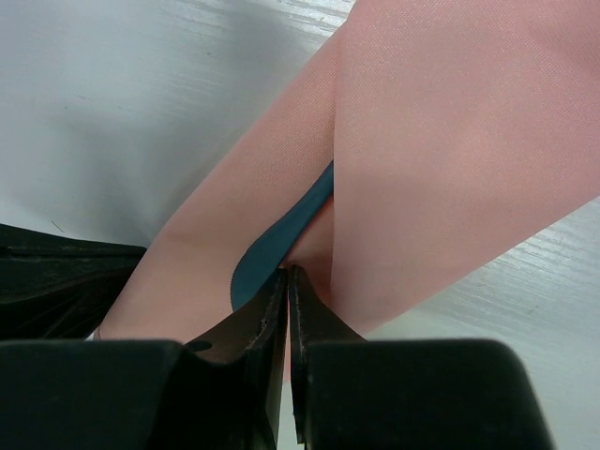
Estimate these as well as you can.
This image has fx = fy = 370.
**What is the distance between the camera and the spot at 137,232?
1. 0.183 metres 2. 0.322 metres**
1. 0.183 metres

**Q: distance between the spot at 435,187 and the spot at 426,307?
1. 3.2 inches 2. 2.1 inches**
2. 2.1 inches

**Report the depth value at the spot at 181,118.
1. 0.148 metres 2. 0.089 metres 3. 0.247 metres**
1. 0.148 metres

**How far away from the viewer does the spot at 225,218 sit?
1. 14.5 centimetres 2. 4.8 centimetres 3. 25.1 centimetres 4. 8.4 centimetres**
1. 14.5 centimetres

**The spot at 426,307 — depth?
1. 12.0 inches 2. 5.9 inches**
2. 5.9 inches

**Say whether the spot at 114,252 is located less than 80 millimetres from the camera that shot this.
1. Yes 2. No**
2. No

